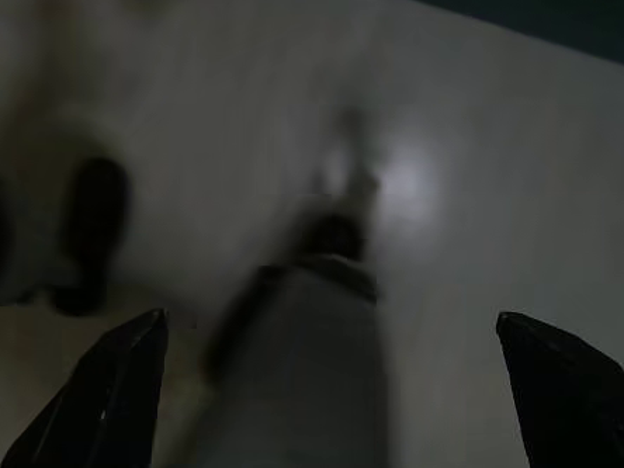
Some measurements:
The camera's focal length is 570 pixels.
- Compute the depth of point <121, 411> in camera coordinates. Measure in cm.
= 8
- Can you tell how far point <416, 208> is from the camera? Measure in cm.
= 63
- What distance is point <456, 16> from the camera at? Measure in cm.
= 61
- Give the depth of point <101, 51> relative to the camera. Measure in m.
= 0.66
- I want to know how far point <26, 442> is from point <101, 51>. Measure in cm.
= 66
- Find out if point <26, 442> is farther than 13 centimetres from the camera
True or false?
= false
